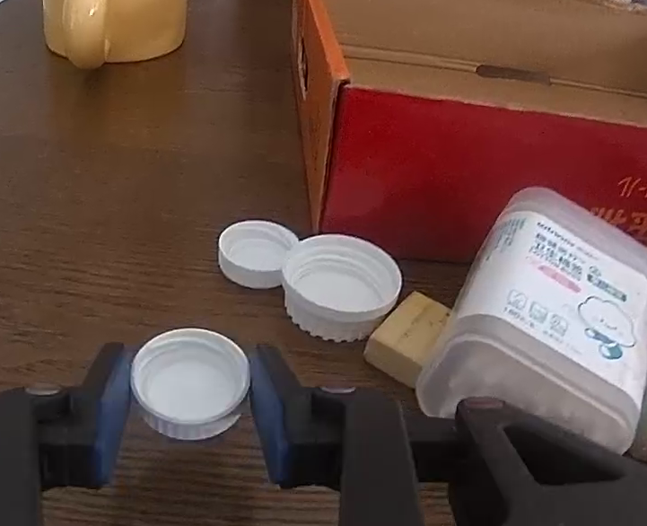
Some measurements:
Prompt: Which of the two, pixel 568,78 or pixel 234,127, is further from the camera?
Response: Pixel 568,78

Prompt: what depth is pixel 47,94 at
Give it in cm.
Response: 34cm

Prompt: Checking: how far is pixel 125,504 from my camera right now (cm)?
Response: 16cm

